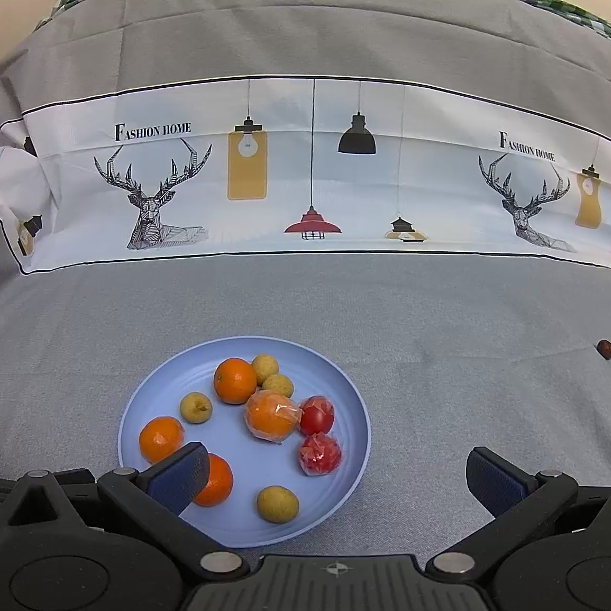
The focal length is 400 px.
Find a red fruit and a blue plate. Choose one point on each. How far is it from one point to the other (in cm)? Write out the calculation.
Red fruit: at (320, 454), depth ≈ 28.0 cm
Blue plate: at (258, 464), depth ≈ 29.6 cm
Offset across the image ≈ 5.1 cm
Depth offset = 29.6 - 28.0 = 1.6 cm
Distance = sqrt(offset across the image^2 + depth offset^2) = sqrt(5.1^2 + 1.6^2) = 5.3 cm
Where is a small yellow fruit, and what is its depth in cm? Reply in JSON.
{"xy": [197, 409], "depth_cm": 30.7}
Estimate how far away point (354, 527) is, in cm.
26.4
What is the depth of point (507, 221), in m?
0.617
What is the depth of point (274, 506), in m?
0.252
